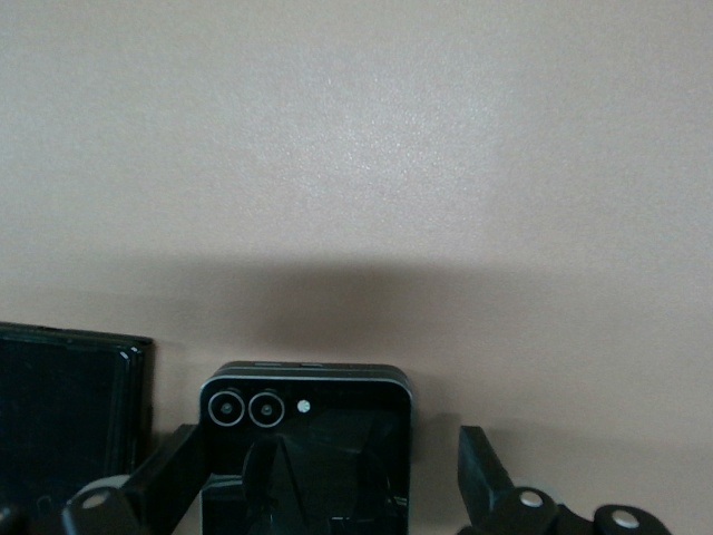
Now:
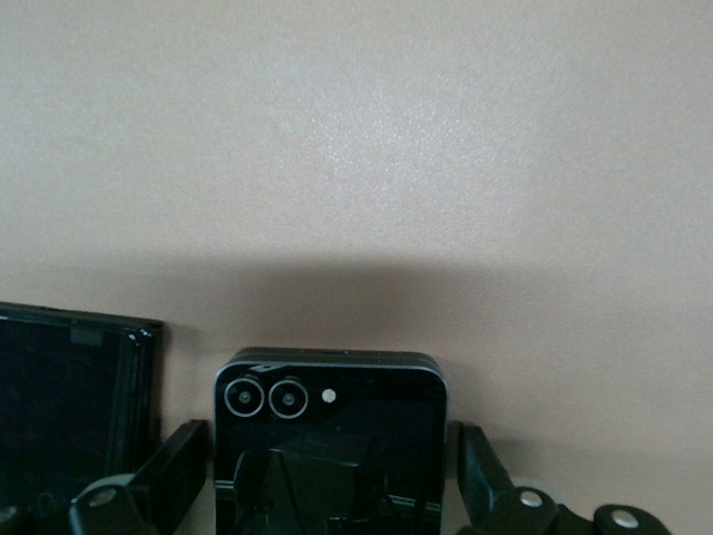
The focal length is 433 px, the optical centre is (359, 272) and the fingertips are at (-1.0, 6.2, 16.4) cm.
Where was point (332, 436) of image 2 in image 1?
[307, 443]
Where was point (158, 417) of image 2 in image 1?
[150, 427]
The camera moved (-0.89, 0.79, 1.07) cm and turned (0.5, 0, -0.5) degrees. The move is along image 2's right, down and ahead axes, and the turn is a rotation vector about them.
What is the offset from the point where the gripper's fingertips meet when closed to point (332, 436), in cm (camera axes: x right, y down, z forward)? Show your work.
In image 1: (307, 443)
Lens distortion: small
Corrected for the turn = (307, 443) rotated by (-0.5, 0, 0.5) degrees = (305, 447)
Parallax in x = 305 − 332 = -27 px
Pixels from centre = 305 − 359 = -54 px
Depth = (focal length × move right − pixels from centre × move ahead) ÷ parallax = (433 × (-0.89) − (-54) × 1.07) ÷ (-27) = (-385.37 − (-57.78)) ÷ (-27) = -327.59 ÷ (-27) = 12.1 cm
Right of the camera = (x − centre x) × depth ÷ focal length = (332 − 359) × 12.1 ÷ 433 = -0.8 cm
Down from the camera = (y − centre y) × depth ÷ focal length = (436 − 272) × 12.1 ÷ 433 = 4.6 cm
From the fingertips = (right, down, depth) − fingertips = (-0.8, 4.6, 12.1) − (-1.0, 6.2, 16.4) = (0.2, -1.6, -4.3) cm
Between the fingers? no
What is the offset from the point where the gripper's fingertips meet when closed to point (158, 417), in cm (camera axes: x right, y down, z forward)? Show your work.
In image 1: (150, 427)
Lens distortion: small
Corrected for the turn = (150, 427) rotated by (-0.5, 0, 0.5) degrees = (148, 429)
Parallax in y = 429 − 417 = 12 px
Pixels from centre = 429 − 272 = 157 px
Depth = (focal length × move down − pixels from centre × move ahead) ÷ parallax = (433 × 0.79 − 157 × 1.07) ÷ 12 = (342.07 − 167.99) ÷ 12 = 174.08 ÷ 12 = 14.5 cm
Right of the camera = (x − centre x) × depth ÷ focal length = (158 − 359) × 14.5 ÷ 433 = -6.7 cm
Down from the camera = (y − centre y) × depth ÷ focal length = (417 − 272) × 14.5 ÷ 433 = 4.9 cm
From the fingertips = (right, down, depth) − fingertips = (-6.7, 4.9, 14.5) − (-1.0, 6.2, 16.4) = (-5.7, -1.3, -1.9) cm
Between the fingers? no
